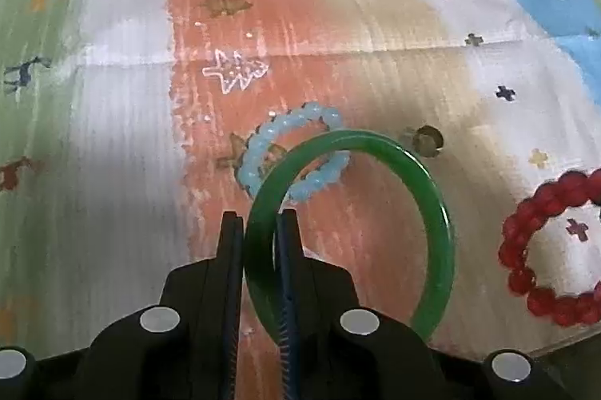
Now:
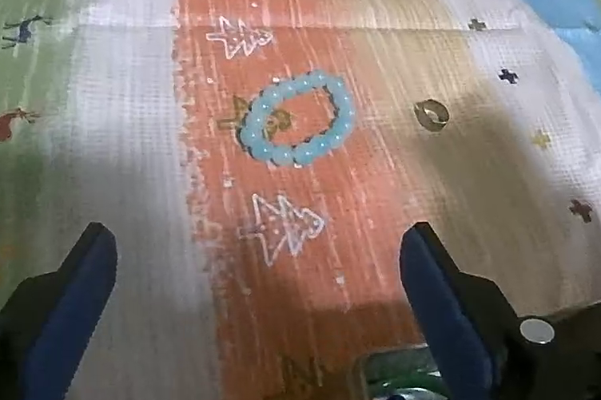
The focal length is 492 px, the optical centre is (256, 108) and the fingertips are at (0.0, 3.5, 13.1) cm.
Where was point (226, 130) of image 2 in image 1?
[225, 169]
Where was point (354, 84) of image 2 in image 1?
[349, 114]
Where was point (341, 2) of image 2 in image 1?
[336, 26]
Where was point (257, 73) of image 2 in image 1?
[254, 107]
